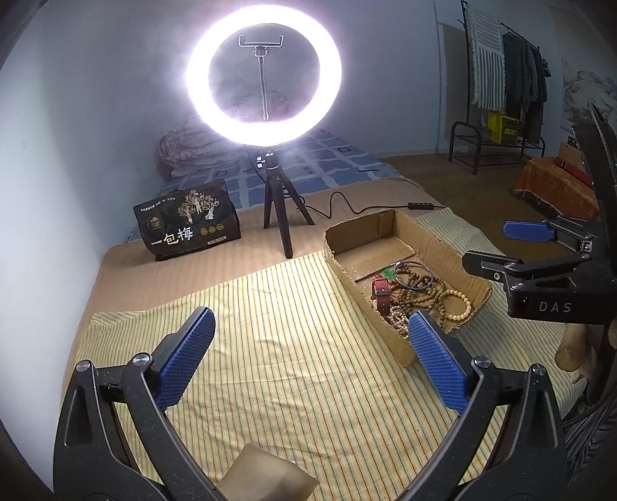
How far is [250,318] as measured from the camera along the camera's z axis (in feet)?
1.16

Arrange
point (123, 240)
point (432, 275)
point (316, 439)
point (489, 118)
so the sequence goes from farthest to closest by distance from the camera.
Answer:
1. point (489, 118)
2. point (123, 240)
3. point (432, 275)
4. point (316, 439)

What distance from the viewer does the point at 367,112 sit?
62.84 inches

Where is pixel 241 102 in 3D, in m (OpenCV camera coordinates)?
(-0.323, -0.674, 0.962)

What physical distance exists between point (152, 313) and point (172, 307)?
0.05 metres

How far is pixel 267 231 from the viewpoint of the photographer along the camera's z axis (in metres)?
0.55

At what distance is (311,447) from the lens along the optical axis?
0.20 metres

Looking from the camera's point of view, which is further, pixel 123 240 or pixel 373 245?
pixel 123 240

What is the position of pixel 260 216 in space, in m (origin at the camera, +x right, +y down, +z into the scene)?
(-0.127, -0.072, 0.614)

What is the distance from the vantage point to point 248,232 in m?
0.56

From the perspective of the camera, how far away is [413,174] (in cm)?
155.5

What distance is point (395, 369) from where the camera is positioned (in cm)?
26.2

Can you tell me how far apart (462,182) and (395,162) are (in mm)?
567

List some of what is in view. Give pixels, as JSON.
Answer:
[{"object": "clothes rack", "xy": [465, 77]}, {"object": "open cardboard box", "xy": [347, 272]}]

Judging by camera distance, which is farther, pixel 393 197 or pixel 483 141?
pixel 483 141

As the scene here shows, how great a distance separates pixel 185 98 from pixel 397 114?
157.2cm

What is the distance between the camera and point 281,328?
336 millimetres

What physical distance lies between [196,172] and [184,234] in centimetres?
71.8
